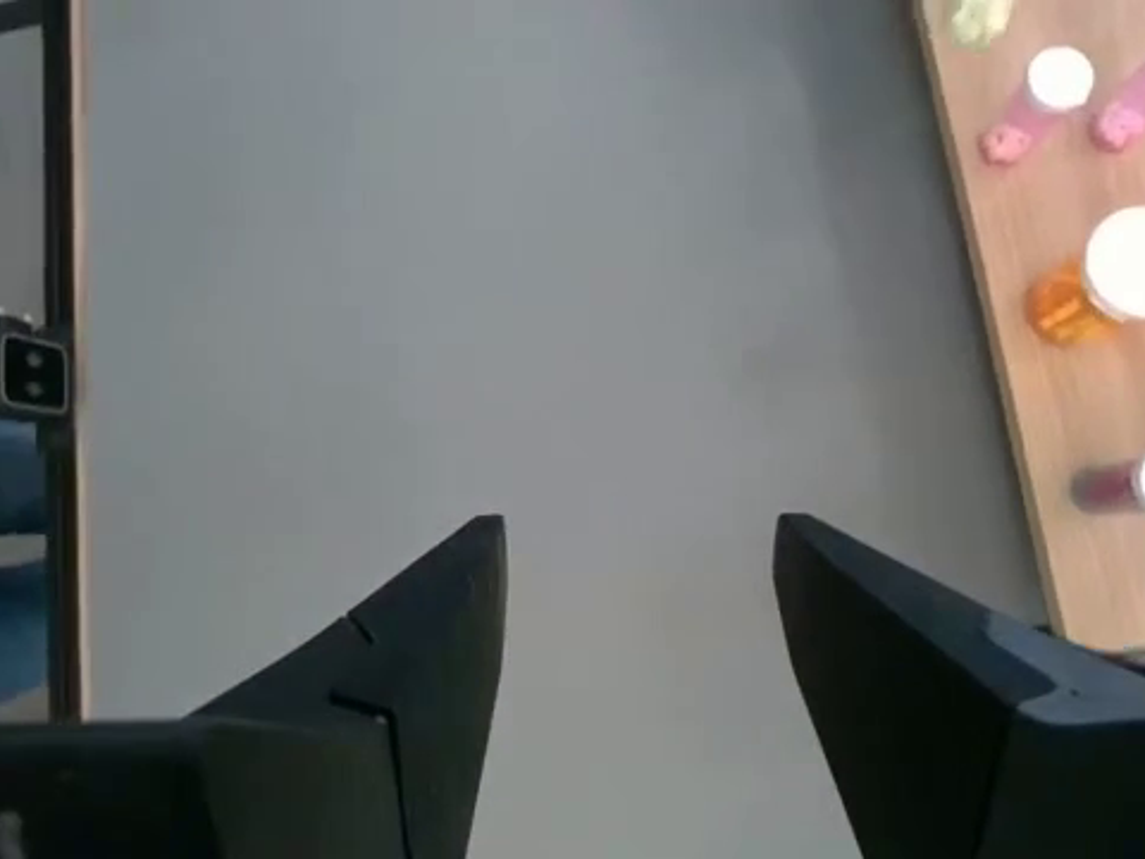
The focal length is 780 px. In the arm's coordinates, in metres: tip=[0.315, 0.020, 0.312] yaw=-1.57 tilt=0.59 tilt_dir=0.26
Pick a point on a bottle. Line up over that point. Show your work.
Bottle: pixel (1139, 277)
Going straight down, the gripper lands at: (701, 585)
Offset right in the image ≈ 0.178 m
Offset up in the image ≈ 0.117 m
Image right, in the arm's axes = (cos(yaw), sin(yaw)) = (cos(-1.57), sin(-1.57)) = (0.001, -1.000)
Image up, in the arm's axes = (-sin(yaw), cos(yaw)) = (1.000, 0.001)
Move = offset right · image right + offset up · image up = 0.178 · (0.001, -1.000) + 0.117 · (1.000, 0.001) = (0.117, -0.178) m
Goal = tip + move = (0.315, 0.020) + (0.117, -0.178) = (0.432, -0.158) m
Length of the move = √(0.117² + (-0.178)²) = 0.213 m
Lined up before moving (within 0.02 m)? 0.213 ≥ 0.02, so no
